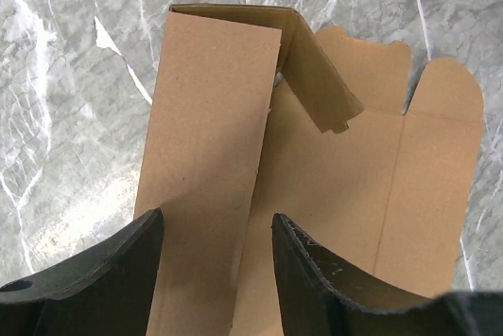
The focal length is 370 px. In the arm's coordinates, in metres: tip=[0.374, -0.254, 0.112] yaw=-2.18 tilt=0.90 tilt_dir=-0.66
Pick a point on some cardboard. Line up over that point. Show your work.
Cardboard: pixel (378, 190)
Where the gripper would land: (216, 219)
Gap right in the image ≈ 0.113 m
Gap up in the image ≈ 0.012 m
Image right, in the arm's axes = (cos(yaw), sin(yaw)) = (cos(-2.18), sin(-2.18)) = (-0.572, -0.820)
Image up, in the arm's axes = (-sin(yaw), cos(yaw)) = (0.820, -0.572)
Move = gap right × image right + gap up × image up = 0.113 × (-0.572, -0.820) + 0.012 × (0.820, -0.572) = (-0.055, -0.100) m
Goal = tip + move = (0.374, -0.254) + (-0.055, -0.100) = (0.319, -0.354) m
Length of the move = √((-0.055)² + (-0.100)²) = 0.114 m
Already lined up (within 0.02 m)? 0.114 ≥ 0.02, so no
